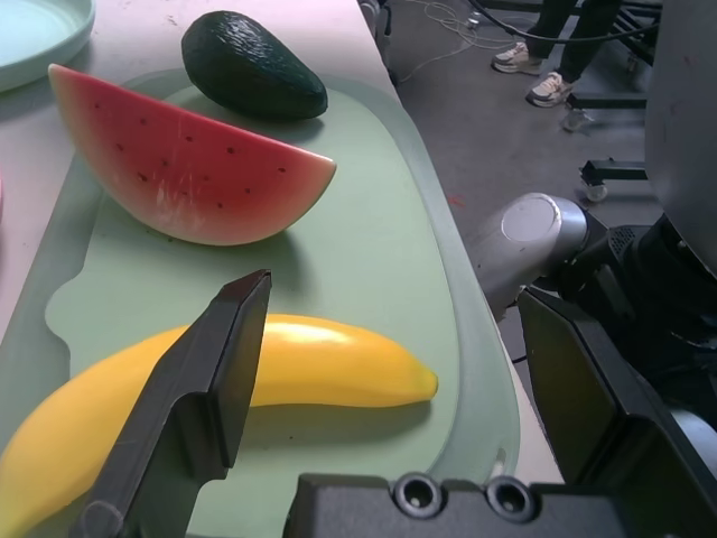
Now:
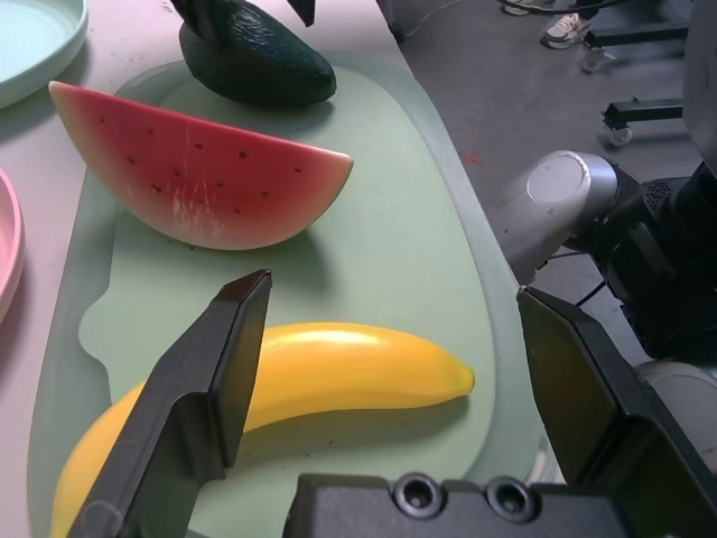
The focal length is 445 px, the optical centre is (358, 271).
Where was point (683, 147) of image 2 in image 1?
[653, 207]
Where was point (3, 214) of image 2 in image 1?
out of view
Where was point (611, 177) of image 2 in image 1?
[581, 221]
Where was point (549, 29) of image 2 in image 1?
[534, 88]
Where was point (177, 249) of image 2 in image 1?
[156, 240]
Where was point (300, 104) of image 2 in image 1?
[292, 118]
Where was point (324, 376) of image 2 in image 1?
[290, 366]
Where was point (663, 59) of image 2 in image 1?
[638, 126]
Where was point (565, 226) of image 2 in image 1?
[535, 266]
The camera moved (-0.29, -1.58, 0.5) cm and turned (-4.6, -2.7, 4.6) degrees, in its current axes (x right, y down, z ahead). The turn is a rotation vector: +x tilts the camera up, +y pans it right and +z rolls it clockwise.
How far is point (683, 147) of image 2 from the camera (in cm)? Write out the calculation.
Same point in image 1: (653, 207)
Lens distortion: small
With the camera's turn undone = (653, 207) rotated by (4.6, 2.7, -4.6) degrees = (682, 142)
Parallax in y = 142 − 147 = -5 px, too small to triangulate
Estimated depth ≈ 143.9 cm
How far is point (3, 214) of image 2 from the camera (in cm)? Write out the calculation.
Same point in image 1: out of view, so can't triangulate
Estimated depth ≈ 22.6 cm
